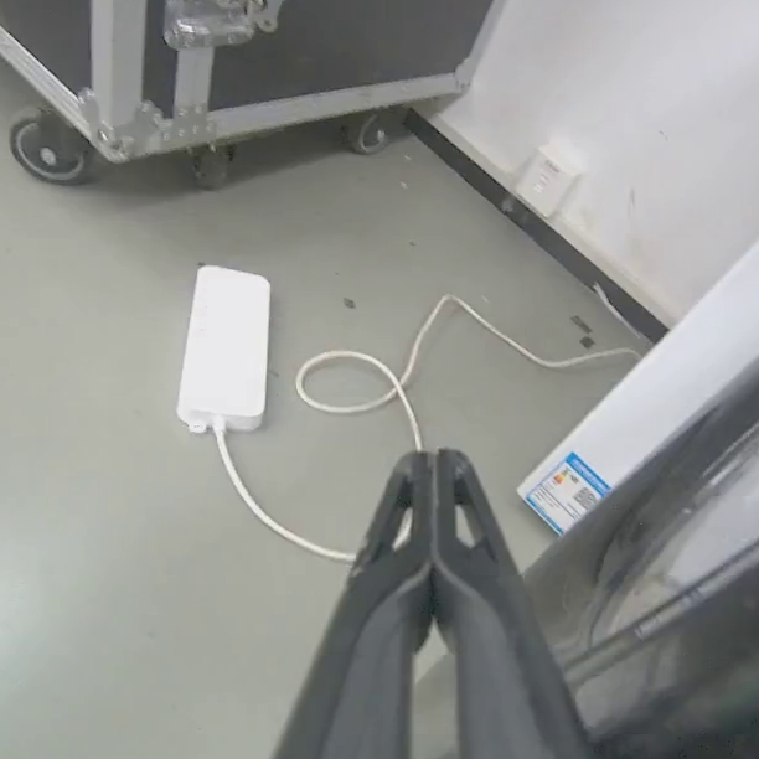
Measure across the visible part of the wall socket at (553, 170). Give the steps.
Actual size ≈ 12.2 cm
Opposite edges: (528, 206), (568, 150)
Size in pixels = √((568 − 528)² + (206 − 150)²) = 69 px
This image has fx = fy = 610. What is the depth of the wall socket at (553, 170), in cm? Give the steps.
Depth = focal length × actual size / size in pixels = 610 × 12.2 / 69 = 107.9 cm
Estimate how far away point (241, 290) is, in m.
0.806
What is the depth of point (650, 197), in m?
1.043
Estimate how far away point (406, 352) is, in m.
0.888
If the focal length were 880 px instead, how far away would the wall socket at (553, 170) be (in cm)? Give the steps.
Depth = focal length × actual size / size in pixels = 880 × 12.2 / 69 = 155.6 cm
